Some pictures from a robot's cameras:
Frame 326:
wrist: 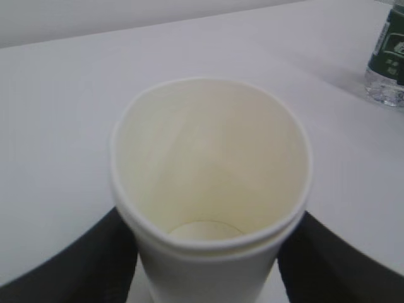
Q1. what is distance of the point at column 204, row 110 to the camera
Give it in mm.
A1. 121 mm

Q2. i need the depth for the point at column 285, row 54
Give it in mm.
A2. 375 mm

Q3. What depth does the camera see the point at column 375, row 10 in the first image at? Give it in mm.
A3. 611 mm

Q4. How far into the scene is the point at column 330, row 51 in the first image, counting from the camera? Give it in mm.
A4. 396 mm

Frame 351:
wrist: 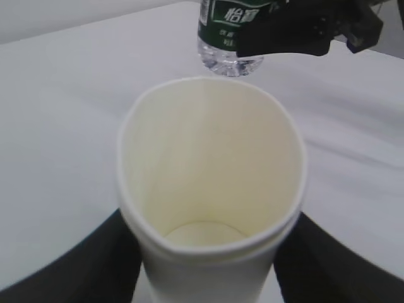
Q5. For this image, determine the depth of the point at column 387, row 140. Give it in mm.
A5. 328 mm

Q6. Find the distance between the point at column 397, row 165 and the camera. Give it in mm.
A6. 290 mm

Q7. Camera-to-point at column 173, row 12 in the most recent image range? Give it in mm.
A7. 661 mm

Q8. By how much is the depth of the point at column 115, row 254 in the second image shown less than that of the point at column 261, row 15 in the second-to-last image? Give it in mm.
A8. 433 mm

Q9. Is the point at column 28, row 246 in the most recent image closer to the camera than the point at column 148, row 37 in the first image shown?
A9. yes

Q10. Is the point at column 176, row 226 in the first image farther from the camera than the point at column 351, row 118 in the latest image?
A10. no

